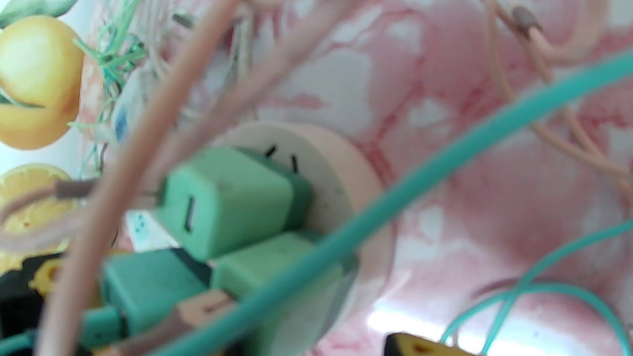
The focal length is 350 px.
* **required fingertip move to reach the teal plug @ (x=229, y=199):** 27 mm left / 35 mm up / 27 mm forward
